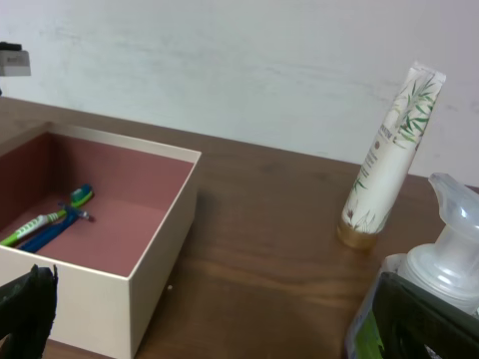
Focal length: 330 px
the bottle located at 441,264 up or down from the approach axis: down
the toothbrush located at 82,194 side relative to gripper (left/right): left
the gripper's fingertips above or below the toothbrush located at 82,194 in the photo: below
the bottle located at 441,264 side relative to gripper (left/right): right
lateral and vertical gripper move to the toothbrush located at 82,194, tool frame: left by 16 cm / down by 11 cm
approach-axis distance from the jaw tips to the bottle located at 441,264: 8 cm
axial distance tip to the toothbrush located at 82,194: 27 cm
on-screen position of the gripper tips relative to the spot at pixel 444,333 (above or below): above
